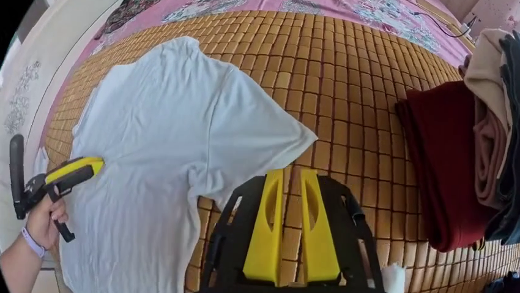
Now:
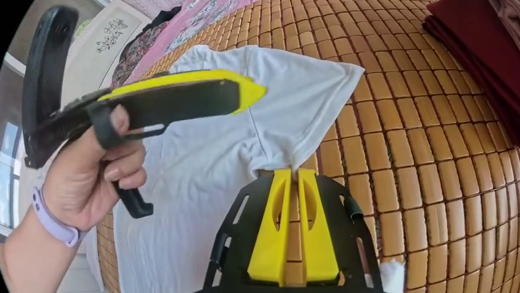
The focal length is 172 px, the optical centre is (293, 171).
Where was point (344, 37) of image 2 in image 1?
[316, 94]
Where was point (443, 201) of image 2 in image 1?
hidden
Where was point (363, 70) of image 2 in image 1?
[315, 138]
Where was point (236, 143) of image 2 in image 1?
[188, 161]
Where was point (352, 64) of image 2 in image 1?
[308, 129]
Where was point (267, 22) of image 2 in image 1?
[259, 42]
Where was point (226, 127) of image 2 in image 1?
[184, 141]
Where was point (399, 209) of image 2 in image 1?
[297, 261]
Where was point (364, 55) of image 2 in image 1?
[324, 120]
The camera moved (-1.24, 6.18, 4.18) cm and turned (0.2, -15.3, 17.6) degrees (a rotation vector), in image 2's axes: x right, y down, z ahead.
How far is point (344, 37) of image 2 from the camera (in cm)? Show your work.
Match in image 1: (316, 94)
Lens distortion: too large to triangulate
Depth ~ 21.2 cm
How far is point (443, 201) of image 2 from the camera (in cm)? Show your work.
Match in image 1: hidden, so can't triangulate
Depth ~ 13.3 cm
